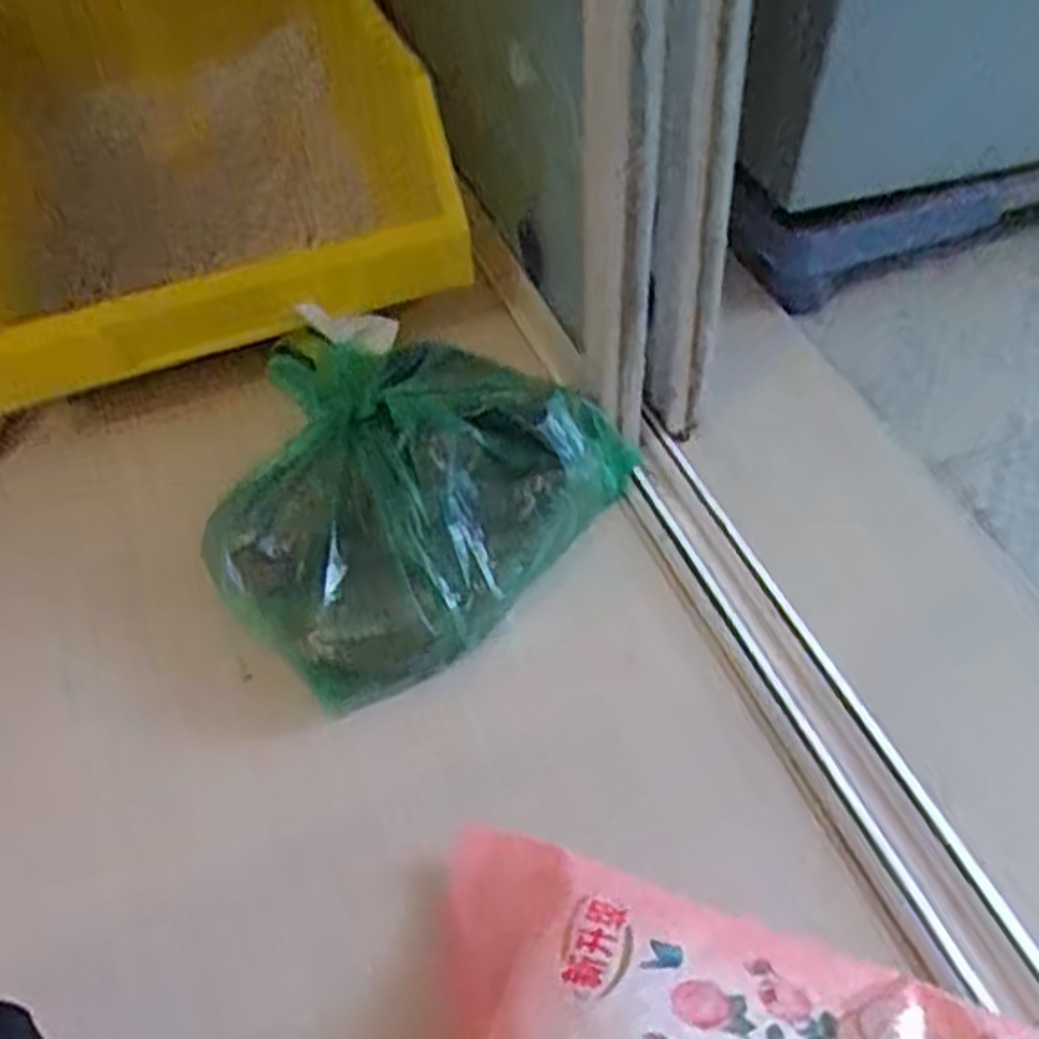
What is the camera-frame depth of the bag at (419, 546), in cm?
74.5
